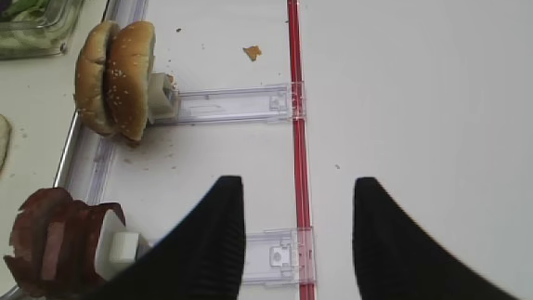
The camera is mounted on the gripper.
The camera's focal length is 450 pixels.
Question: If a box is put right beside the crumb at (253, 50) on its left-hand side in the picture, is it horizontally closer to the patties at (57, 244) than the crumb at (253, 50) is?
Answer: Yes

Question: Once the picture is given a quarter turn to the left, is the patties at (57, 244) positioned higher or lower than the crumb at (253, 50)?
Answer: Lower

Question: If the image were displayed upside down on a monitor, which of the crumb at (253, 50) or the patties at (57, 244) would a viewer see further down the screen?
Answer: The crumb

